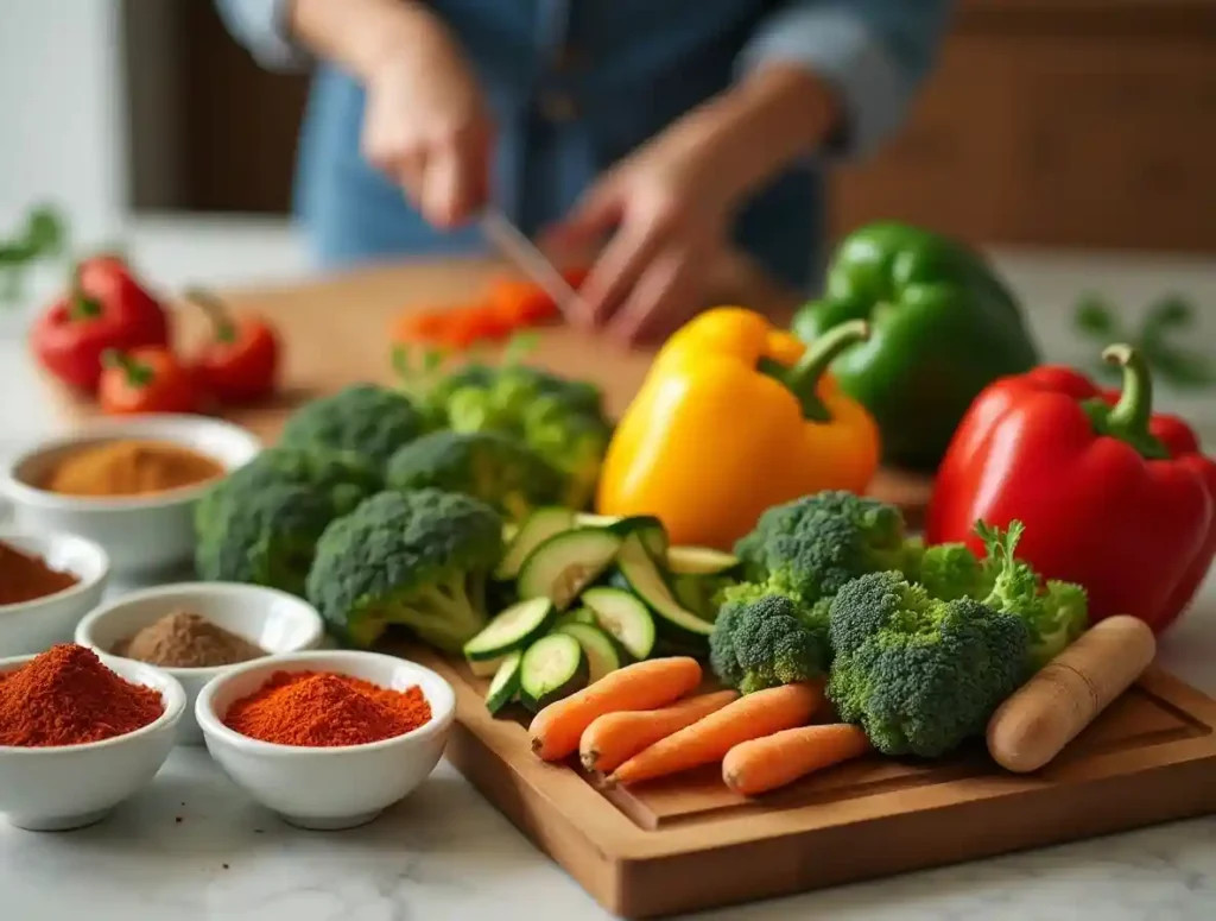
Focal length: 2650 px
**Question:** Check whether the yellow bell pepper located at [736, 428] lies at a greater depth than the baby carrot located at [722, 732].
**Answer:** Yes

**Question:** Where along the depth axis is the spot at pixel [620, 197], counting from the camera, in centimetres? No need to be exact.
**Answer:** 129 cm

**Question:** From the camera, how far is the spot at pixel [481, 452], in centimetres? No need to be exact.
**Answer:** 98 cm

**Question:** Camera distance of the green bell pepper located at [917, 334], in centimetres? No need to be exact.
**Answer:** 108 cm

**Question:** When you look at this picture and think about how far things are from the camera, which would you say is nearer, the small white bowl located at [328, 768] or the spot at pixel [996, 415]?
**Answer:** The small white bowl located at [328, 768]

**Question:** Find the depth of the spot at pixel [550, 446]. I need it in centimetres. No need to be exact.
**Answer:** 104 cm

